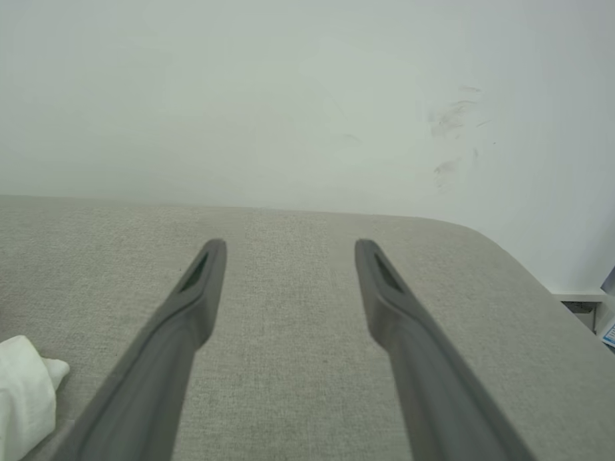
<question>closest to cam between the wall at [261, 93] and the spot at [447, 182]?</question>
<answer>The wall at [261, 93]</answer>
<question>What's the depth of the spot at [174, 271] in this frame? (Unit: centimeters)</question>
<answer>29.1 centimeters</answer>
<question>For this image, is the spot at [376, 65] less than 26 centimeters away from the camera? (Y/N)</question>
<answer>N</answer>
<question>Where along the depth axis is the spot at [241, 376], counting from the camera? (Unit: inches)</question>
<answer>8.4 inches</answer>
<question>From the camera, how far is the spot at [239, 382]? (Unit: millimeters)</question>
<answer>209 millimeters</answer>
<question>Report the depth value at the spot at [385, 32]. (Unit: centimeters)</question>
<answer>52.4 centimeters</answer>
